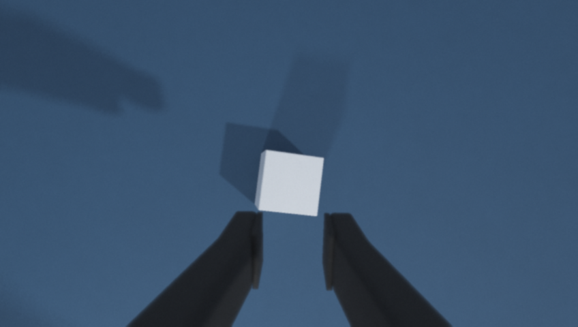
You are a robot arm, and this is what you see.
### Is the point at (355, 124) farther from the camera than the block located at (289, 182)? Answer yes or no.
Yes.

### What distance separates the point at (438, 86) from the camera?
10.9 inches.

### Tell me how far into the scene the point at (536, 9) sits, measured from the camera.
11.7 inches.

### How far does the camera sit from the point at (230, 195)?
9.5 inches.

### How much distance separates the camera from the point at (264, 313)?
9.6 inches.

